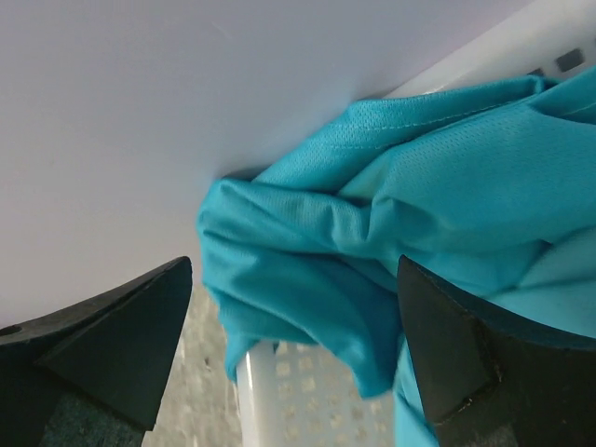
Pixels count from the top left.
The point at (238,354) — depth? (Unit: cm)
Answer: The z-distance from the camera to the point at (238,354) is 18.6 cm.
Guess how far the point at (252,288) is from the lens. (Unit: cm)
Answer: From the lens, the point at (252,288) is about 18.0 cm away.
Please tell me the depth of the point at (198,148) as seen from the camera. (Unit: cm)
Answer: Seen from the camera, the point at (198,148) lies at a depth of 16.4 cm.
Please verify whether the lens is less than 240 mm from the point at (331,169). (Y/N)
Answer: Y
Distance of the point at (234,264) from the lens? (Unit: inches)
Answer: From the viewpoint of this photo, the point at (234,264) is 7.3 in away.
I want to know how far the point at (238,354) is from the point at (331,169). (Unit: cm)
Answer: The direct distance between the point at (238,354) and the point at (331,169) works out to 10.4 cm.
